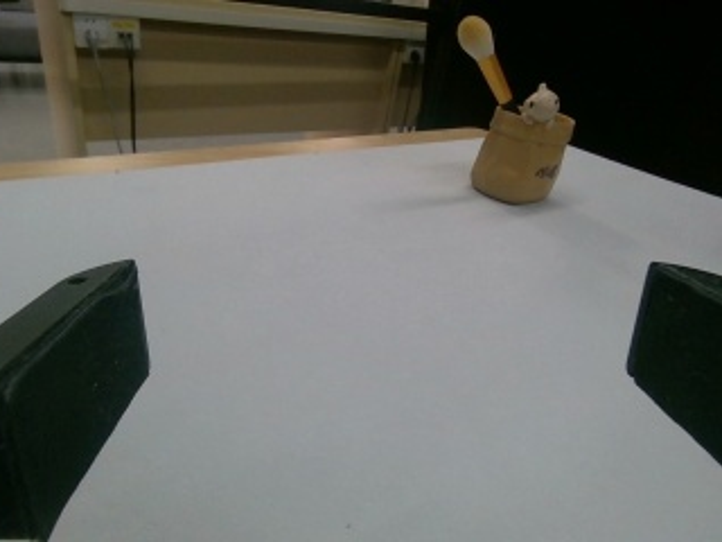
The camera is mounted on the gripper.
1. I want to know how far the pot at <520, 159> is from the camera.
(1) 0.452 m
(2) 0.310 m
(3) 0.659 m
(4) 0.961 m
1
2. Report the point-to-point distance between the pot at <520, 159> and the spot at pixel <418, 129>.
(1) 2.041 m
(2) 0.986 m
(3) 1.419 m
3
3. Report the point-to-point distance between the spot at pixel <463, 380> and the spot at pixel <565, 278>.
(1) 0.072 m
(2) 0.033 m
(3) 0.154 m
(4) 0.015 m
3
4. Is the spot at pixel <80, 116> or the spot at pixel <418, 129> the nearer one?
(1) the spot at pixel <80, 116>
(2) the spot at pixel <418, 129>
1
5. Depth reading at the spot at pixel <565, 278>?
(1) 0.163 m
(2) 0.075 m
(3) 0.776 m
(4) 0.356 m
4
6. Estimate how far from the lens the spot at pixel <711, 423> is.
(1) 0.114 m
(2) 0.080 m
2
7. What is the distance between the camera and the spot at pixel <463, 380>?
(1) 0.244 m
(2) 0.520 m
1
